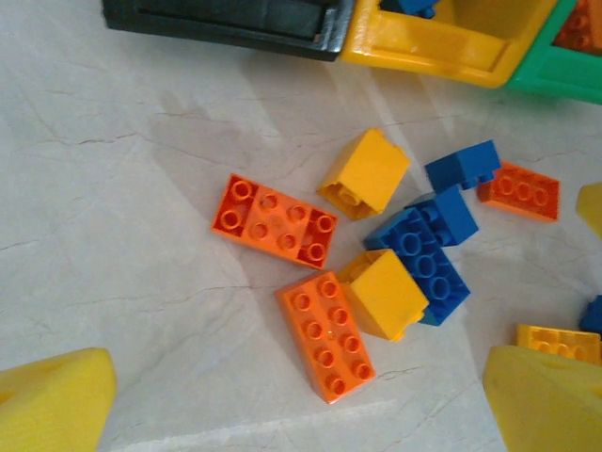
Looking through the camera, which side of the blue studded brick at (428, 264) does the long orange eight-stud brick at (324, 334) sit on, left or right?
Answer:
Left.
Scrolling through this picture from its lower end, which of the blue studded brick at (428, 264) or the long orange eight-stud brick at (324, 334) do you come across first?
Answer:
The long orange eight-stud brick.
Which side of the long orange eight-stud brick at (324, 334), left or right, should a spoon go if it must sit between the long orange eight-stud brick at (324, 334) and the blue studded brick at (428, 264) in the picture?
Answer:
Right.
